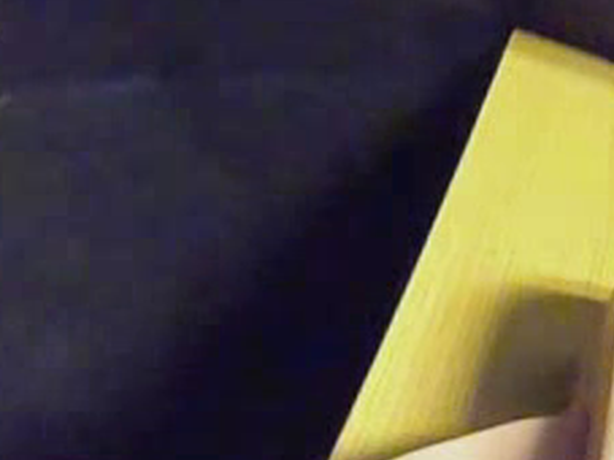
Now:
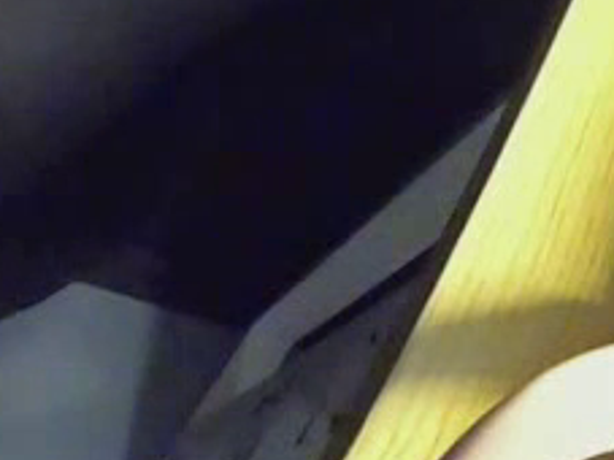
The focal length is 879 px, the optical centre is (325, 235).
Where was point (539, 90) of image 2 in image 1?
[408, 302]
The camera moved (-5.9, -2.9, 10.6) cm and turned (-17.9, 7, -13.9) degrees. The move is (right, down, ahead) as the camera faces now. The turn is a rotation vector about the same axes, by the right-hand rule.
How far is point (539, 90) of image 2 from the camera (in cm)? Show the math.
In image 1: (408, 302)
Lens distortion: too large to triangulate
Depth ≈ 21.8 cm
